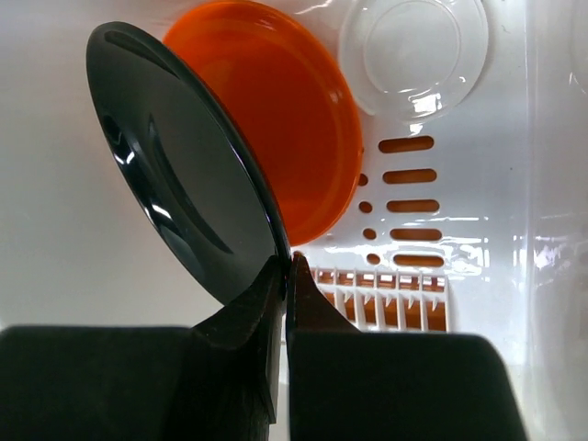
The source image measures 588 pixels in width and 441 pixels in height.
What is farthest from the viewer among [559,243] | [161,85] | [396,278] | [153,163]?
[396,278]

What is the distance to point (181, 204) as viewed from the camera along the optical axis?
0.211m

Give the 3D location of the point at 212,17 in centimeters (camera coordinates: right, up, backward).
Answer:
(-5.0, 11.1, -19.8)

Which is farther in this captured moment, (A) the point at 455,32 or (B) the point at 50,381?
(A) the point at 455,32

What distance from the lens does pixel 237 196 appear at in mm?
171

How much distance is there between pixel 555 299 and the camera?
19.4 centimetres

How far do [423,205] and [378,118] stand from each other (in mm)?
56

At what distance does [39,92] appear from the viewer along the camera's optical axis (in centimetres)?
35.9

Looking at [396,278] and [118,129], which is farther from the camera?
[396,278]

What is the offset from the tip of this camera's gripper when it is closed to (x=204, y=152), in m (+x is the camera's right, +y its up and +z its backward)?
(-0.040, 0.050, -0.020)

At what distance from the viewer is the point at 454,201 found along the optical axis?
0.656 ft

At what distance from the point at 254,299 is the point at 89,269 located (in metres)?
0.445

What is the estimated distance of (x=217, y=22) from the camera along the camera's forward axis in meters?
0.200

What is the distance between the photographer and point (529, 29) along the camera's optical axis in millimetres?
154

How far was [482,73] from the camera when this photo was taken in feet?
0.557

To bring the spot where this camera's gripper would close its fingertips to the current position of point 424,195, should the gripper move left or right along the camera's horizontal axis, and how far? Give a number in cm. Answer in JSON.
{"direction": "right", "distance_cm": 7.6}

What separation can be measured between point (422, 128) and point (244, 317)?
0.151 metres

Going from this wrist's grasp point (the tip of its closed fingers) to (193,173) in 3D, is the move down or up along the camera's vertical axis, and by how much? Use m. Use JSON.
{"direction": "up", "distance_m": 0.042}

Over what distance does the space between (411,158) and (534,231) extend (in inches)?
2.90

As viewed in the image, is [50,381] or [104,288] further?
[104,288]

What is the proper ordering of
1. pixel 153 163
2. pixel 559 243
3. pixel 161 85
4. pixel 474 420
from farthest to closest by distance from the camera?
pixel 153 163 → pixel 559 243 → pixel 161 85 → pixel 474 420

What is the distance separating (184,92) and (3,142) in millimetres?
420

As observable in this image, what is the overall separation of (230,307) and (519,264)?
17.3cm

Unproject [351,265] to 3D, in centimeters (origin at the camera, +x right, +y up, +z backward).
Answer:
(3.4, -3.3, -24.8)

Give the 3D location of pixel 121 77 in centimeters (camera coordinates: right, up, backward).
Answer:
(-8.5, 6.6, -16.9)

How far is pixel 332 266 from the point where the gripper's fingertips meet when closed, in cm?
11.1

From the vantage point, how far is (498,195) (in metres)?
0.188
